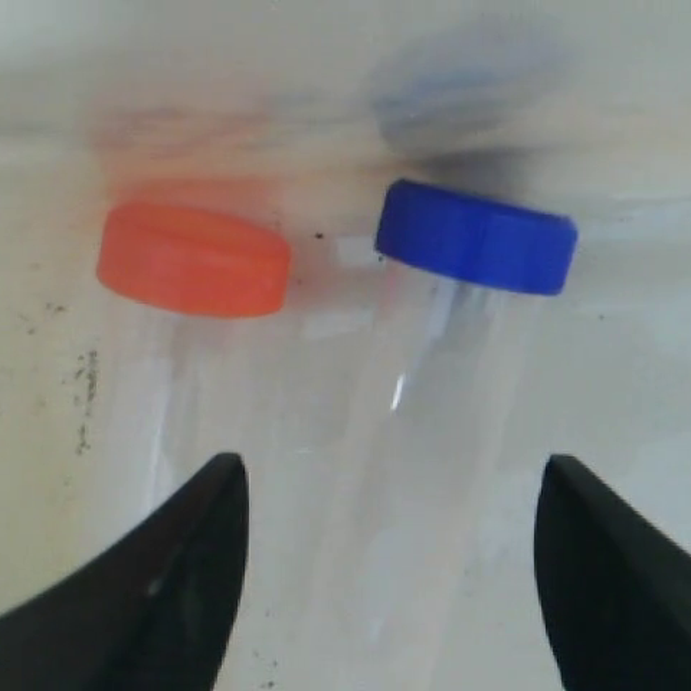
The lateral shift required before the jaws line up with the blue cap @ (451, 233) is 0.9 cm right.
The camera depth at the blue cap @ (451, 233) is 11.2 cm.
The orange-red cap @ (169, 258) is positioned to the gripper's left.
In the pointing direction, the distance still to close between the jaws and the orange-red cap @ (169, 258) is 1.5 cm.
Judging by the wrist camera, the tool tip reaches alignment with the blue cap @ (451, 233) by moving up.
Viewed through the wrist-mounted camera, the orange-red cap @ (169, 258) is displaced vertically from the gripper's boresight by 3.9 cm up.
